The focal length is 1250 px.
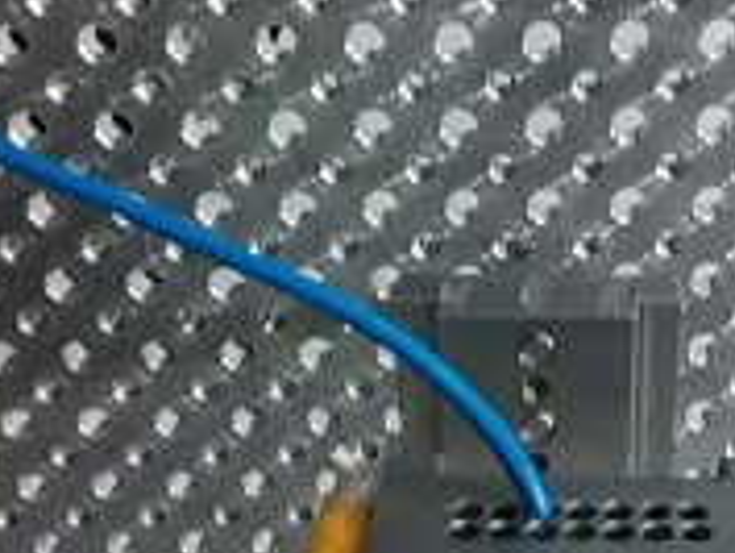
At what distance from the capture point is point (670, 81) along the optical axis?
285 mm

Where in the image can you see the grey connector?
(575, 542)

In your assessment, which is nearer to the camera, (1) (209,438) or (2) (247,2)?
(2) (247,2)

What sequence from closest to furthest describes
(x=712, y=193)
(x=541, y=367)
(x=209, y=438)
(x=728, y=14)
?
(x=541, y=367), (x=728, y=14), (x=712, y=193), (x=209, y=438)

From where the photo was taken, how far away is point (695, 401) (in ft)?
1.037

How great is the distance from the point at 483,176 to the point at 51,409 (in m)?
0.132

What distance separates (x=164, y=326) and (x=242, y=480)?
0.160 ft

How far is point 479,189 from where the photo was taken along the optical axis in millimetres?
300

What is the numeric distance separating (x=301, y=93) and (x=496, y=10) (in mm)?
49

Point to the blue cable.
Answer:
[93, 201]

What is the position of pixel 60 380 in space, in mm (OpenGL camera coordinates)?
(-79, -27, -341)

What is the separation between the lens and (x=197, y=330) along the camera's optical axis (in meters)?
0.327

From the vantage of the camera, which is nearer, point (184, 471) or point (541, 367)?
point (541, 367)

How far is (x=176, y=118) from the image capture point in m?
0.301

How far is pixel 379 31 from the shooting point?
28.5 centimetres

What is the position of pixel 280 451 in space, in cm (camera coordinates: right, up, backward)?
(-2.3, -4.7, -33.9)

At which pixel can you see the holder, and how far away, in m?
(537, 367), 0.190 m

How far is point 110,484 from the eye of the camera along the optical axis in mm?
355

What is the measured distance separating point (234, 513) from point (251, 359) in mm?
52

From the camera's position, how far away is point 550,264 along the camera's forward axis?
304 mm
